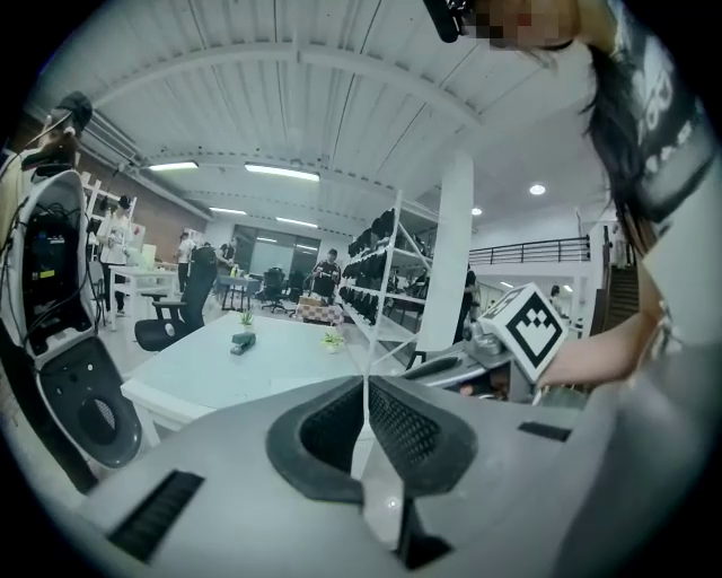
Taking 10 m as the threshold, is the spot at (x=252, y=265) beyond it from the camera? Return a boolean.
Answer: false
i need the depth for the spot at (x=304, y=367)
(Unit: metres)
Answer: 0.5 m
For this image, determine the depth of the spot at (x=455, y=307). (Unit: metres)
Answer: 1.4 m
